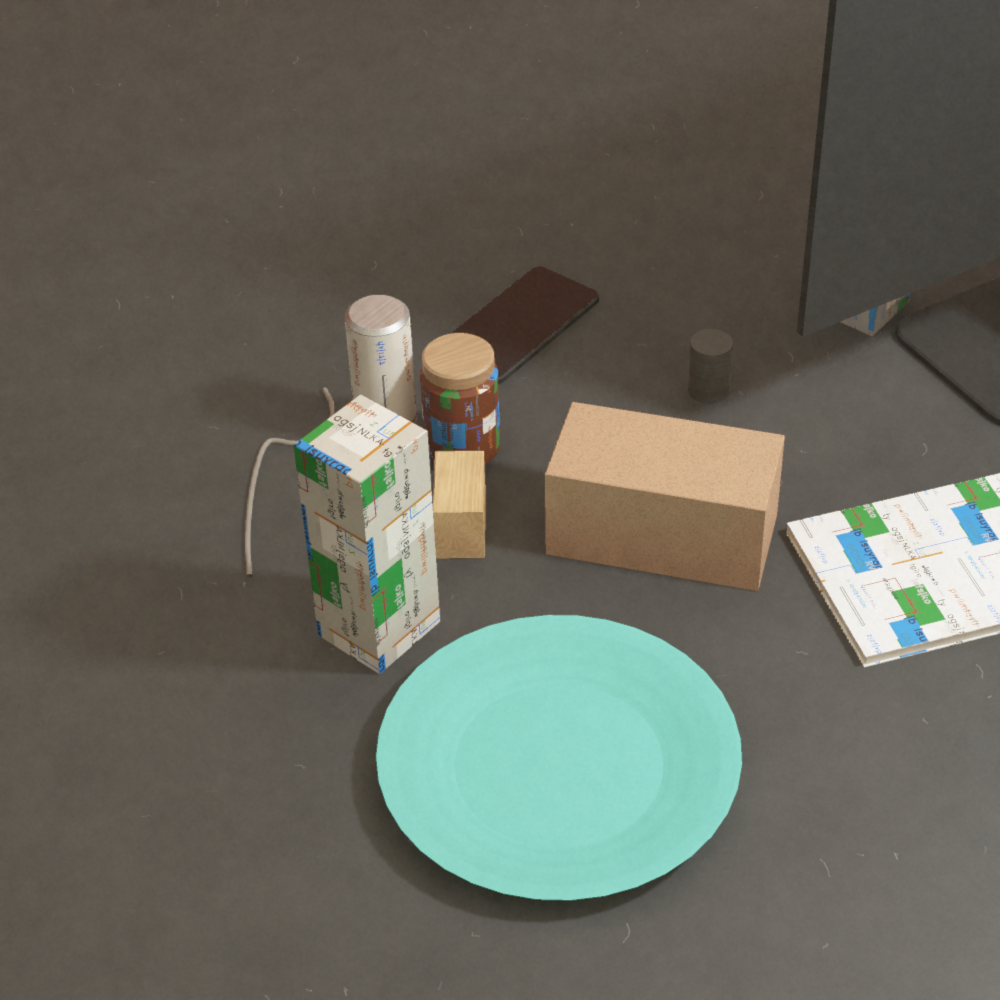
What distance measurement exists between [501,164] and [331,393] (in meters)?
0.38

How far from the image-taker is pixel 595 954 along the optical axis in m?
1.32

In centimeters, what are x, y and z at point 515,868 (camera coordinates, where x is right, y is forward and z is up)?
(1.1, 135.9, -25.3)

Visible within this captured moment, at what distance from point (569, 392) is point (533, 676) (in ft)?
1.11

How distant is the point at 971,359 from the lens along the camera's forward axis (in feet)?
5.73

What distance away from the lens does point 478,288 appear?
6.086 ft

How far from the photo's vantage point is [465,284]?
1.86 metres

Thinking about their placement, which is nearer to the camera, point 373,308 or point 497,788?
point 497,788

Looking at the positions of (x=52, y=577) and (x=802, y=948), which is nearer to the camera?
(x=802, y=948)

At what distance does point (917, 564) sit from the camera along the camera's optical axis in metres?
1.56

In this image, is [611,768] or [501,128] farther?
[501,128]

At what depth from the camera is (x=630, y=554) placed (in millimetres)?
1571

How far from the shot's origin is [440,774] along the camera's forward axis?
1427mm

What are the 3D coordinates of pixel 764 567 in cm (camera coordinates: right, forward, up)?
(21.1, 158.1, -5.4)

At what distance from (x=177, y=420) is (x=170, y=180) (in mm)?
372

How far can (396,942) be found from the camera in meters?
1.33

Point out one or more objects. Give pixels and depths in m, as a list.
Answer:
- can (382, 353): 1.613 m

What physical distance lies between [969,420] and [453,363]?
1.484 ft
